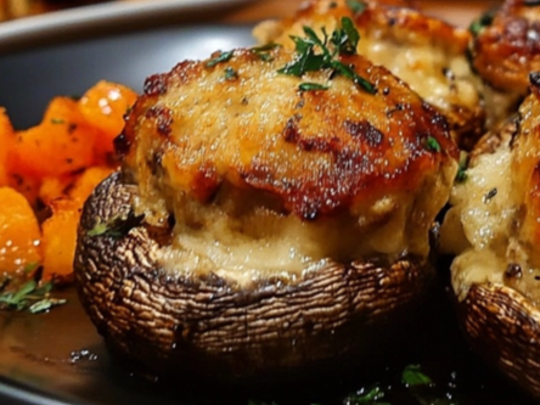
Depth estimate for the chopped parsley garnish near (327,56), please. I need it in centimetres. Around 35 centimetres.
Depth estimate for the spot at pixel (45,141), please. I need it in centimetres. It's roughly 39 centimetres from the lens.
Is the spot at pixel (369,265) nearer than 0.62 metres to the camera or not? yes
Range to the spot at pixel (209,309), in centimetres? I'd estimate 31 centimetres.
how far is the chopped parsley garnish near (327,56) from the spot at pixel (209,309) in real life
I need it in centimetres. 7 centimetres or so.
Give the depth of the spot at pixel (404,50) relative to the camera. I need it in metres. Its depth is about 0.40 metres.
